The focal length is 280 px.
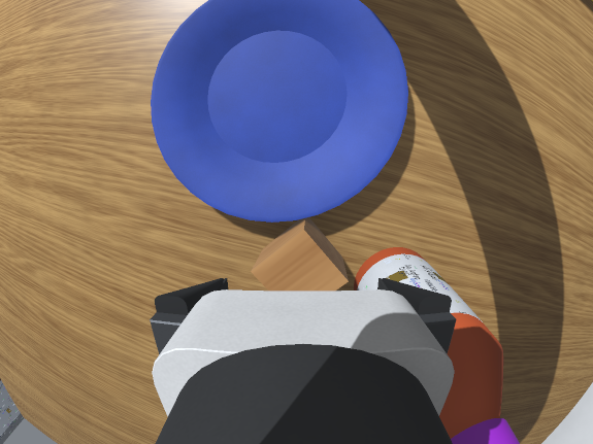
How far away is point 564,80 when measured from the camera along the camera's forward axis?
14.6 centimetres

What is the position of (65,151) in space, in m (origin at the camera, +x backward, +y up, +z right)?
(-0.193, 0.067, -0.214)

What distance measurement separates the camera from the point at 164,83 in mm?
159

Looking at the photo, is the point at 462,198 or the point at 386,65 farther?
the point at 462,198

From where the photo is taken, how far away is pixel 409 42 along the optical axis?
158 mm

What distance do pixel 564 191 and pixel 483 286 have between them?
0.404 feet

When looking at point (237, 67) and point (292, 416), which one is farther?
point (237, 67)

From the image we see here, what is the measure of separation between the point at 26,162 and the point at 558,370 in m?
0.697

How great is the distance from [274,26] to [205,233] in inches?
6.14

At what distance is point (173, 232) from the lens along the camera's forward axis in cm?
20.3

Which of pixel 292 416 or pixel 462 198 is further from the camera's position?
pixel 462 198

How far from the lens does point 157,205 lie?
0.651ft

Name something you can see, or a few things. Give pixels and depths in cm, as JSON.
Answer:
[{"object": "plate", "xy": [278, 100], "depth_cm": 17.2}, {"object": "block", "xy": [300, 261], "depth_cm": 15.8}, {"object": "bottle", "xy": [471, 365], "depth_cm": 8.0}]

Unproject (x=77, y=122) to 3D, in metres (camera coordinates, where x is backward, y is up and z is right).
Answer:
(-0.185, 0.090, -0.195)

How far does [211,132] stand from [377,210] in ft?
0.413

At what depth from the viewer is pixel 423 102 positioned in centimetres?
16.8

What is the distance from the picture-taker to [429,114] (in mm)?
170

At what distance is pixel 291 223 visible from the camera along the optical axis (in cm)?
19.5
